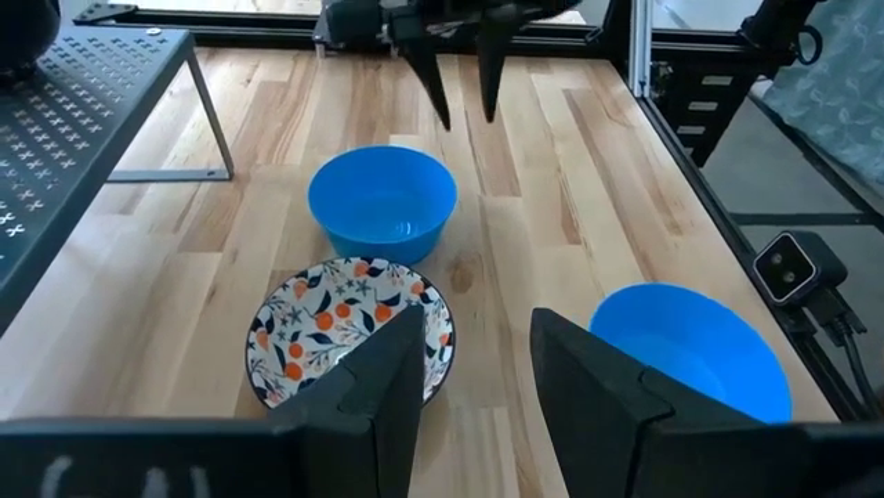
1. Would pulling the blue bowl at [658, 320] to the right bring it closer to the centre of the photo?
no
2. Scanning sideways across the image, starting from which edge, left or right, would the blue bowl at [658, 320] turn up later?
left
